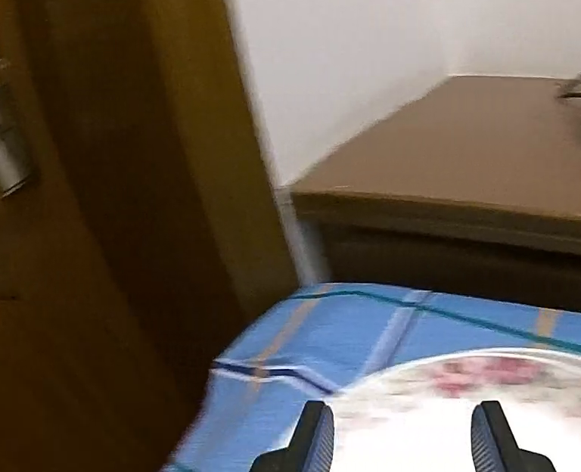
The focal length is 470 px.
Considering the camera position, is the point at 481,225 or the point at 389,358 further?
the point at 481,225

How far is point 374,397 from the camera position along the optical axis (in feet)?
0.633

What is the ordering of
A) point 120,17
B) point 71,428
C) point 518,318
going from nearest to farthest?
point 518,318, point 120,17, point 71,428

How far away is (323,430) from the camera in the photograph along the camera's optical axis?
0.101 meters

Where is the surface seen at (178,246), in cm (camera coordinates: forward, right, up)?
(36.0, -8.9, -0.7)

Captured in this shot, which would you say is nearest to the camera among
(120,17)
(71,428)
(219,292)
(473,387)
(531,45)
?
(473,387)

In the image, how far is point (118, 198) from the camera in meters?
0.383

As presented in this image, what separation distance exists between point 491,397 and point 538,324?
81 millimetres

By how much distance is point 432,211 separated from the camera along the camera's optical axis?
305 millimetres

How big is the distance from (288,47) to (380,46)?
15.4 cm

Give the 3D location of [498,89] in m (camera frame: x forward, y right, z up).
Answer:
(0.521, 0.250, 0.191)

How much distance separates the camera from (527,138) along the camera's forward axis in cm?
36.0

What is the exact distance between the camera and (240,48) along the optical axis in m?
0.306

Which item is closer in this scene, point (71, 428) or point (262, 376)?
point (262, 376)

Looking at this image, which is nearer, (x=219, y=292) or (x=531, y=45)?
(x=219, y=292)

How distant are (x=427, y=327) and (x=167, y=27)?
0.239 meters

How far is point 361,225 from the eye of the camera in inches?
13.82

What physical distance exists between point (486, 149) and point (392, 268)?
0.422 feet

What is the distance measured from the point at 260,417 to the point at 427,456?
0.311 ft

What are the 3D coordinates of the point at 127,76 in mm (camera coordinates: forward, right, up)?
(292, -115, 108)

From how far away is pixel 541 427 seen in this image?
0.157 meters

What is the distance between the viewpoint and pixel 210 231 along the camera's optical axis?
32.1 centimetres

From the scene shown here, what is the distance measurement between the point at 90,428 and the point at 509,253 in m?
0.459
